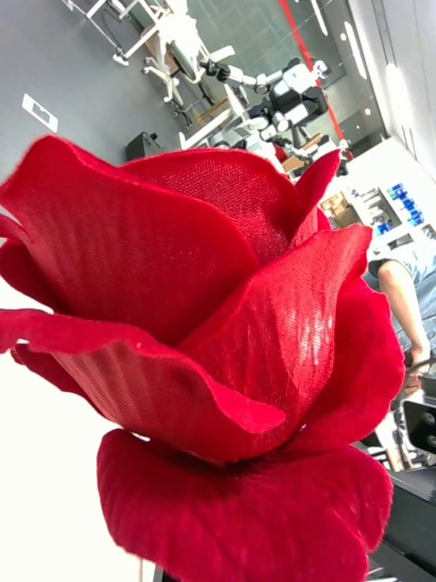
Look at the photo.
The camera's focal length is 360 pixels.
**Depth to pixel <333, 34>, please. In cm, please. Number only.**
533.3

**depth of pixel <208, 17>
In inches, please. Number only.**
179.7

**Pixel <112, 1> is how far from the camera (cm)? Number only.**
379.0

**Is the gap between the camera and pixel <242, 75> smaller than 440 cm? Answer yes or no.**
yes

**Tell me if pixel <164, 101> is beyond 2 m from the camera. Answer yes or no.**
yes

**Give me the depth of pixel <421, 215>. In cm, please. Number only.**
516.3

